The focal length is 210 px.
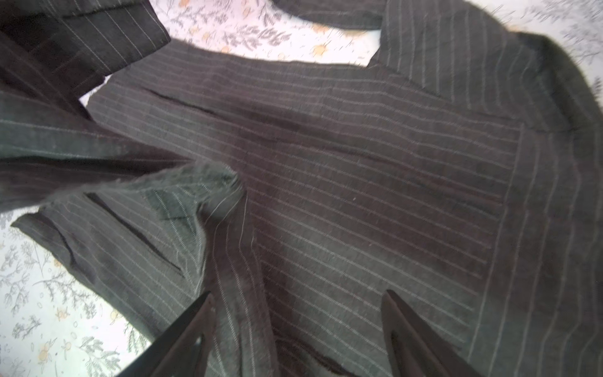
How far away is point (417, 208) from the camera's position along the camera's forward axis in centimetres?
18.9

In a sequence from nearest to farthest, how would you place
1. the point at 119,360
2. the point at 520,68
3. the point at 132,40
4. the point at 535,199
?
the point at 132,40
the point at 535,199
the point at 520,68
the point at 119,360

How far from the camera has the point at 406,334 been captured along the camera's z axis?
7.3 cm

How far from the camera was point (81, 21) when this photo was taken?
121mm

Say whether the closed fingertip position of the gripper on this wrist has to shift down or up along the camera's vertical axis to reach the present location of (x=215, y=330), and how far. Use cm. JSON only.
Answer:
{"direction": "down", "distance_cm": 5.2}

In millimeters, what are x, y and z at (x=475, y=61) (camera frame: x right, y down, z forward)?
(160, -103, 190)

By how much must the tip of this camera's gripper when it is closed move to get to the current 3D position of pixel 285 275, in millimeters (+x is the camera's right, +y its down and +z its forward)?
(-12, 33, 111)

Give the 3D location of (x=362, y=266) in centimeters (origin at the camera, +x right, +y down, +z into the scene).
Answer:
(5.8, 7.0, 19.0)

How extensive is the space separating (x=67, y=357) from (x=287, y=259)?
0.297 metres

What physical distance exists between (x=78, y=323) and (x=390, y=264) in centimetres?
37.2

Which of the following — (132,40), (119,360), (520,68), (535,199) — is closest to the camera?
(132,40)

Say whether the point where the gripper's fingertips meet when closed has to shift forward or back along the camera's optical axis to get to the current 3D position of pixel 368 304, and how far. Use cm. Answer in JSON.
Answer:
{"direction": "forward", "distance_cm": 8.8}

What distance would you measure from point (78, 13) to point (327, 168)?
19.8 centimetres

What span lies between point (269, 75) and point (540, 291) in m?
0.307

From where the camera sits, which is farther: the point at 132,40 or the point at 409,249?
the point at 409,249

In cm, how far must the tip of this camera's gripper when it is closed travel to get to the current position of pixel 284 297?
11.9

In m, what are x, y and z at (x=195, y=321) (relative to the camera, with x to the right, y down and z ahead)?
(-0.037, 0.047, 0.077)

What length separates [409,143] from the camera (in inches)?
7.87

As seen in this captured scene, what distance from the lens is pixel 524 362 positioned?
0.143 meters

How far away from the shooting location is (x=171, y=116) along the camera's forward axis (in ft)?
0.944

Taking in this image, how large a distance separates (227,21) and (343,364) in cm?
41.1

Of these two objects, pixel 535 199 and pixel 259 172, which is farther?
pixel 259 172

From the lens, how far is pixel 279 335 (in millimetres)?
195

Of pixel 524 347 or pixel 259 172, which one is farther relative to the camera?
pixel 259 172

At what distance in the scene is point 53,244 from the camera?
291mm

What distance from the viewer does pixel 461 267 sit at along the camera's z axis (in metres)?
0.171

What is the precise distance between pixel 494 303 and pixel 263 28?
36.6cm
